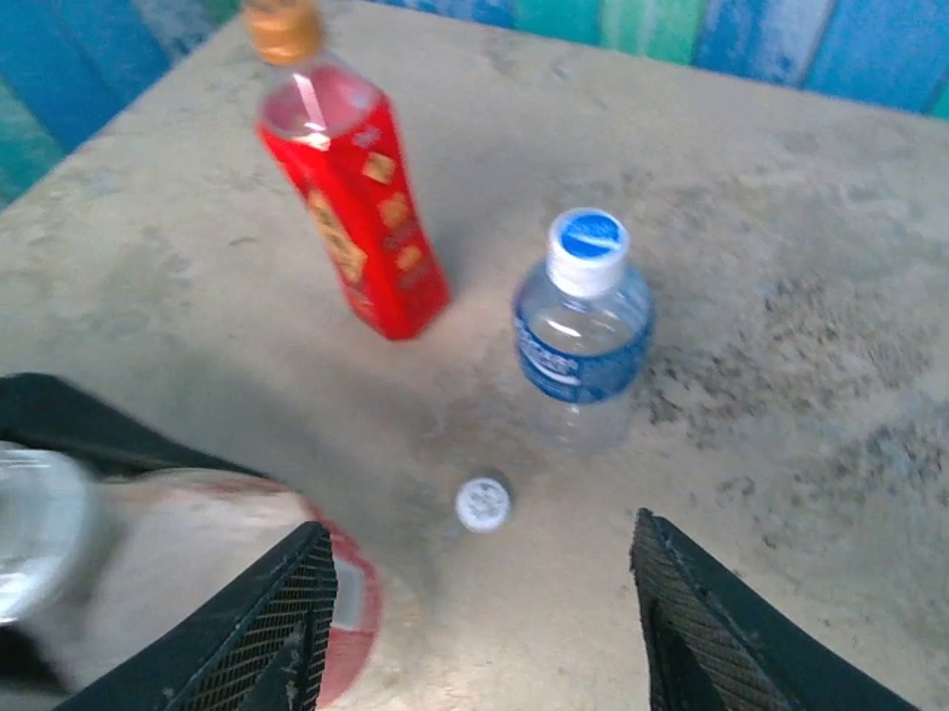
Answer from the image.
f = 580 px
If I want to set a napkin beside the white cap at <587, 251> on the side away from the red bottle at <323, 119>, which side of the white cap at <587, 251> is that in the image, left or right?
right
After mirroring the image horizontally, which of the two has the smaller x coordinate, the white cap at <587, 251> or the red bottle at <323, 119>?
the white cap
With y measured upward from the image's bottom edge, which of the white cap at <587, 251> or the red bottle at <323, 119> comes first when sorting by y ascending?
the white cap
